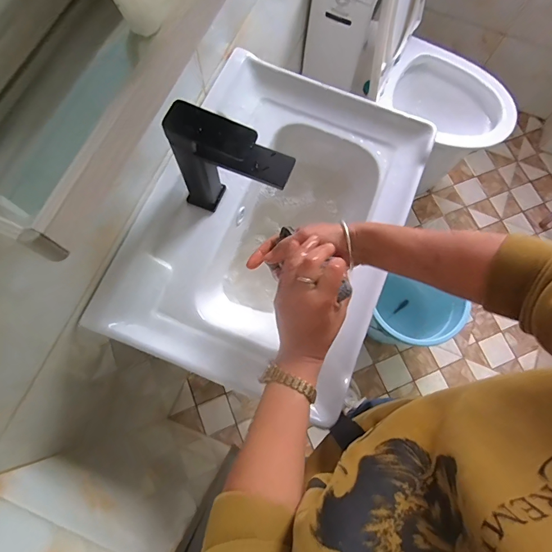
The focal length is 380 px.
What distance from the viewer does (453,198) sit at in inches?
61.49

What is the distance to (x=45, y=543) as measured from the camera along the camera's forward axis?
37.7 centimetres

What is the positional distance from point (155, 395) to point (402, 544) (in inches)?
47.18

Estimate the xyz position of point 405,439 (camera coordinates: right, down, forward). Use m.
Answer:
(0.102, 0.129, 0.297)

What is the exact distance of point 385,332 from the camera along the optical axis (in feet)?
3.572

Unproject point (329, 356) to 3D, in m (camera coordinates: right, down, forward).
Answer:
(0.075, 0.112, 0.527)

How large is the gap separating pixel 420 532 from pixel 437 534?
1.0cm

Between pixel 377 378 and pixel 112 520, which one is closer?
pixel 112 520

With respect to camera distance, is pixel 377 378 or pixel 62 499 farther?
pixel 377 378

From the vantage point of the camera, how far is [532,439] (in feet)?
0.689

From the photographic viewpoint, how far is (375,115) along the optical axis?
626mm

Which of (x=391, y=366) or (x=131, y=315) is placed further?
(x=391, y=366)

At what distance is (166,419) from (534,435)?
4.090 ft

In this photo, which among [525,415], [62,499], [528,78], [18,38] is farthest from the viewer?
[528,78]

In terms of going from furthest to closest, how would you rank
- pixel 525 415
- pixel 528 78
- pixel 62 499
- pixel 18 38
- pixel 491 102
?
pixel 528 78 → pixel 491 102 → pixel 62 499 → pixel 18 38 → pixel 525 415

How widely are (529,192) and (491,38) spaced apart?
0.620 m

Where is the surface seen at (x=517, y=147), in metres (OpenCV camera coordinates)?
(1.027, -0.546, 1.597)

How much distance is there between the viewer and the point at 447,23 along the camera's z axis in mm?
1463

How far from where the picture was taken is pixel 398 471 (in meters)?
0.273

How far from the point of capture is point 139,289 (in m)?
0.534

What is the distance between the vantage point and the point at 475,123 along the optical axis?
130.7cm

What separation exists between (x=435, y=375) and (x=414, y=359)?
0.308 feet

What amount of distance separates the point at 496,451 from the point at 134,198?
1.644 feet
